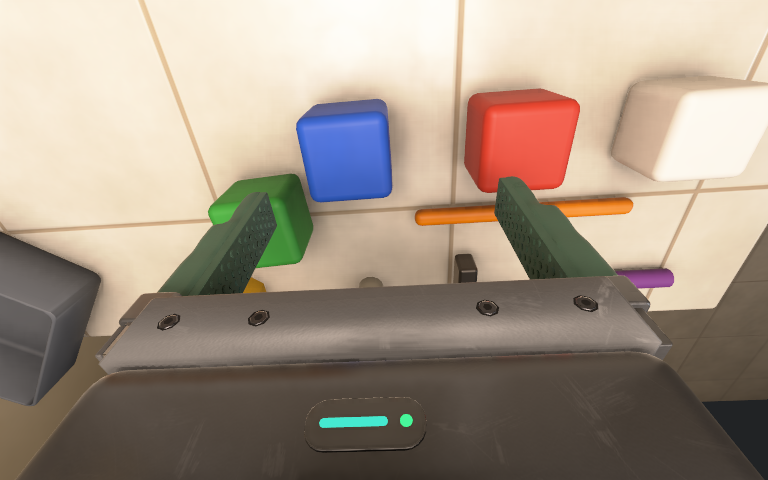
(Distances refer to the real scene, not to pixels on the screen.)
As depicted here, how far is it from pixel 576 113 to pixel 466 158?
0.221 ft

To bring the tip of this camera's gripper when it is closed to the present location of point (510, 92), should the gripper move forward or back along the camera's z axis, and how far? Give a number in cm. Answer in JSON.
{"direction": "forward", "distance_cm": 3.3}

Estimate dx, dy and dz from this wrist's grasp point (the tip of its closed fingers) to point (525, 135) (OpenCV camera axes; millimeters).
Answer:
(76, -37, 11)

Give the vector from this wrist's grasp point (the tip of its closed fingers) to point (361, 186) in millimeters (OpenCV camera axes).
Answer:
(-12, -12, 26)

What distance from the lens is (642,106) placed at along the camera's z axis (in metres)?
0.193

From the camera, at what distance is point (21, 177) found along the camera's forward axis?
241 mm

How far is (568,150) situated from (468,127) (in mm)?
60

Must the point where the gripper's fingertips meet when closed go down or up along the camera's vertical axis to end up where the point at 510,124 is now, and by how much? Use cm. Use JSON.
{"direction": "up", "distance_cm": 4.2}

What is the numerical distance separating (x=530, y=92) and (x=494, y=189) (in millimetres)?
61

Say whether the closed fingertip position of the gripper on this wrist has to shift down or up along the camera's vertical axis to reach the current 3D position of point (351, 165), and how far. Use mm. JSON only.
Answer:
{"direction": "up", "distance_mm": 23}

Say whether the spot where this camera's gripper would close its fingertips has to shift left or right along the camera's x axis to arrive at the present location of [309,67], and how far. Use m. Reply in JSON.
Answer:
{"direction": "left", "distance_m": 0.045}

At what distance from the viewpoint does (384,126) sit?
173 mm

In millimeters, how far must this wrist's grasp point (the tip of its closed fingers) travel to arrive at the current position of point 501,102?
83

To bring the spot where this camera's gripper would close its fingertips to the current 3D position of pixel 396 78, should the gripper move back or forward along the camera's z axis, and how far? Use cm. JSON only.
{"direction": "forward", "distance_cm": 4.2}

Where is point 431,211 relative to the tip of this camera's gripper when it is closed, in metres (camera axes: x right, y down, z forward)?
(0.036, -0.003, 0.081)

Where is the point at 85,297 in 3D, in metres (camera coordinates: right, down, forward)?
(-0.251, 0.048, 0.276)

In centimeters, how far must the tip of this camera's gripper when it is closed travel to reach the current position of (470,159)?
7.8

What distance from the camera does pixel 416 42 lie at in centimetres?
19.4

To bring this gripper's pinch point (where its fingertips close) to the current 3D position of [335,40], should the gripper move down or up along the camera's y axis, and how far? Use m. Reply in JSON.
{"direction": "up", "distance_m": 0.100}

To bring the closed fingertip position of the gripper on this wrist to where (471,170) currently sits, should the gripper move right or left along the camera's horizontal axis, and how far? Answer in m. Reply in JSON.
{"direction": "right", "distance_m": 0.056}
